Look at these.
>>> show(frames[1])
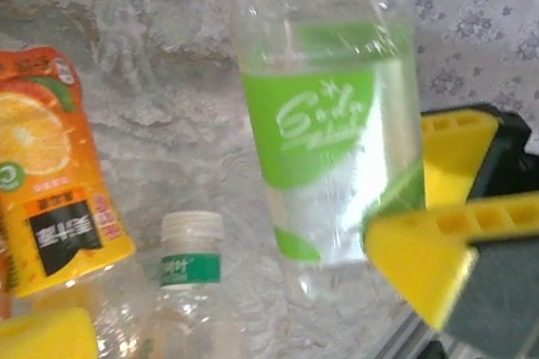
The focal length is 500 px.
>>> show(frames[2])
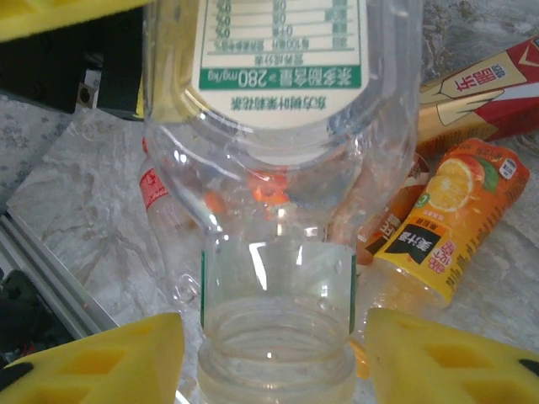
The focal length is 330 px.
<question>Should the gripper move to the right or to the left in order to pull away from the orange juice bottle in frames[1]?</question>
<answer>Right</answer>
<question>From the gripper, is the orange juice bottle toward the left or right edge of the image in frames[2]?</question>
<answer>Right</answer>
